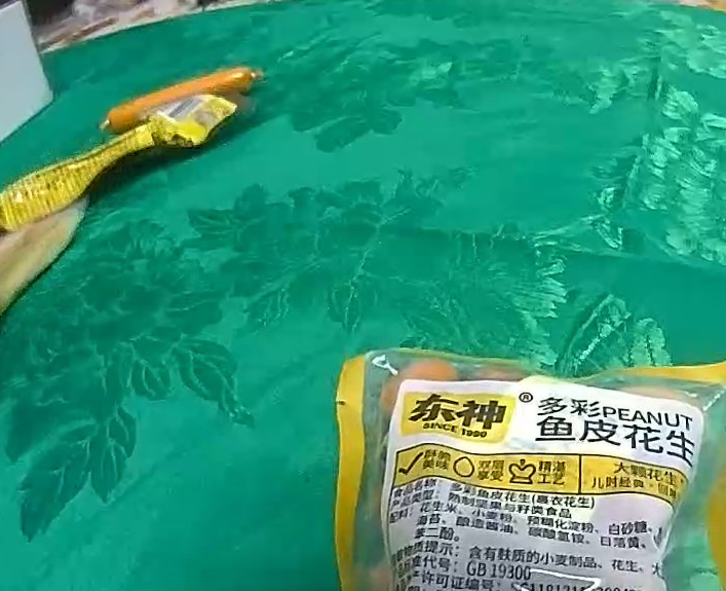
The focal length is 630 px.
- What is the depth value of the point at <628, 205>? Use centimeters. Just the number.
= 20.3
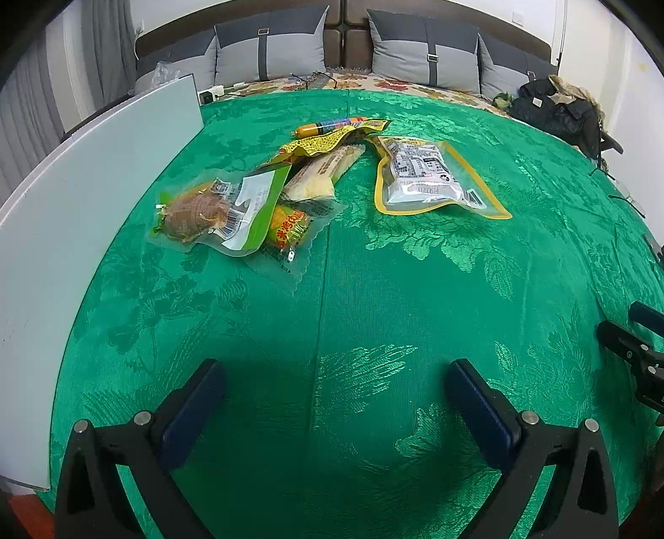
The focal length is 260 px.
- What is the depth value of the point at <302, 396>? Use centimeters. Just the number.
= 10.2
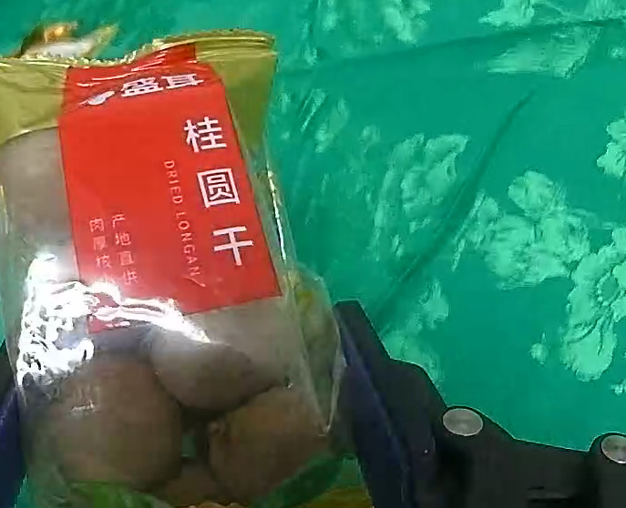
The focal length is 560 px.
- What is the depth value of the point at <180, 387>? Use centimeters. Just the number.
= 8.9
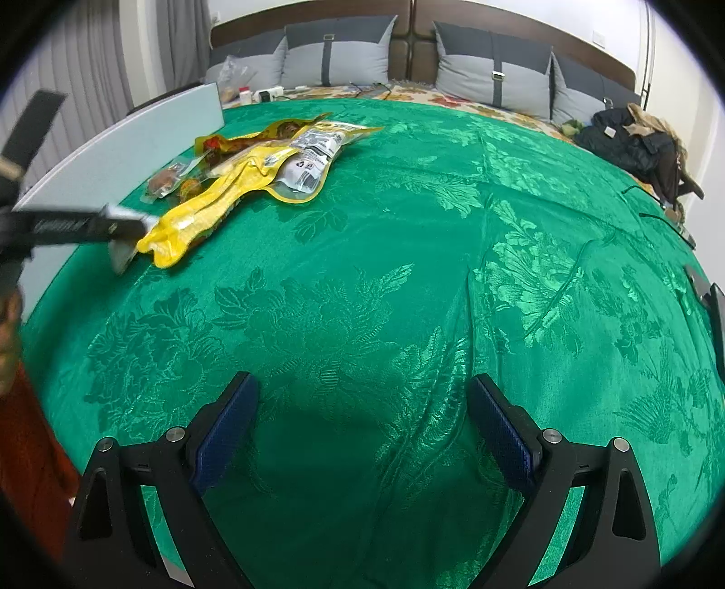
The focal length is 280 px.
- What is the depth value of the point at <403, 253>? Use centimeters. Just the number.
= 16.9
